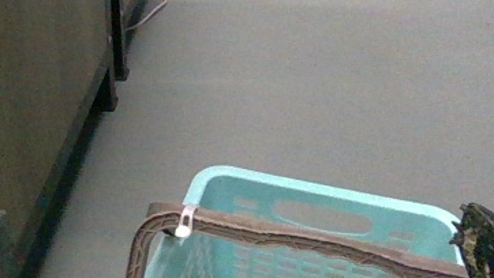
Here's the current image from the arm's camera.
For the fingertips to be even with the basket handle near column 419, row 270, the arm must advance 18 cm.
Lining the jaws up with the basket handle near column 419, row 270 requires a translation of 15 cm right and 20 cm down.
